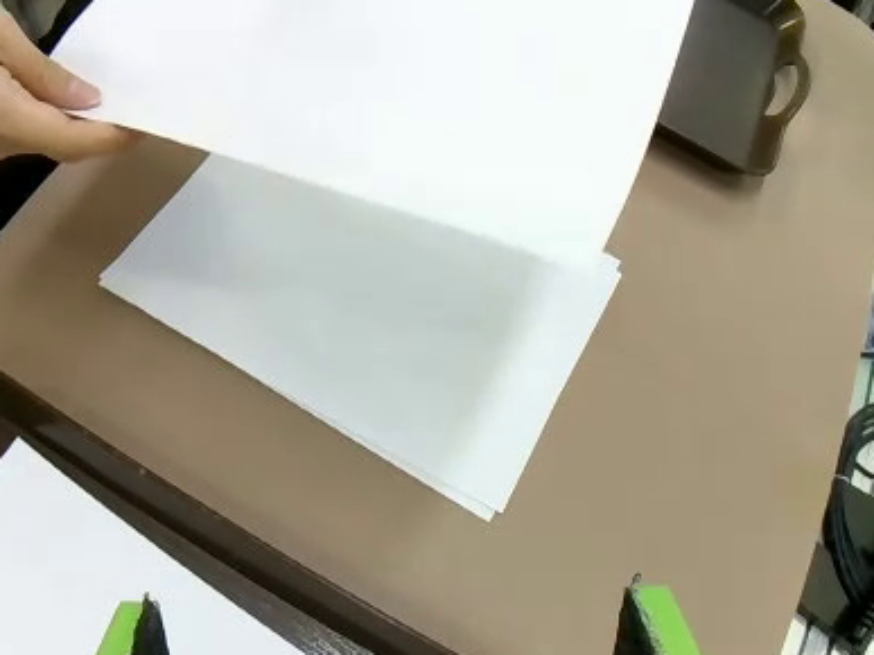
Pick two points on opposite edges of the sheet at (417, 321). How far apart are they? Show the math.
True size ≈ 29.3 cm
Edge pixels: (174, 199), (559, 392)
Size in the image = sqrt((559 - 174)^2 + (392 - 199)^2) = 431 px
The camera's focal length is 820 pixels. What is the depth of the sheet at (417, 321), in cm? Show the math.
Distance from the camera = focal length * true size / size in the image = 820 * 29.3 / 431 = 55.7 cm
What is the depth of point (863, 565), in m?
0.625
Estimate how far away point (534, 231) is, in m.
0.322
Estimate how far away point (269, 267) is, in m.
0.536
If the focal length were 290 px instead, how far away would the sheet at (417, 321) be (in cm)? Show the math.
Distance from the camera = focal length * true size / size in the image = 290 * 29.3 / 431 = 19.7 cm
